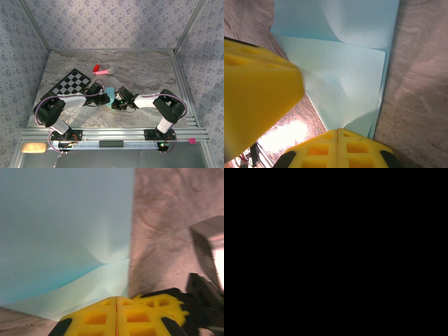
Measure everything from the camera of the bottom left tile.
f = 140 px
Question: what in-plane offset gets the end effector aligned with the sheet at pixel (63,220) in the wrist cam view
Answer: 3.2 centimeters to the left, 5.3 centimeters up

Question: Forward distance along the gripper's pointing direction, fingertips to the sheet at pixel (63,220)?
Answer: about 1.4 centimeters

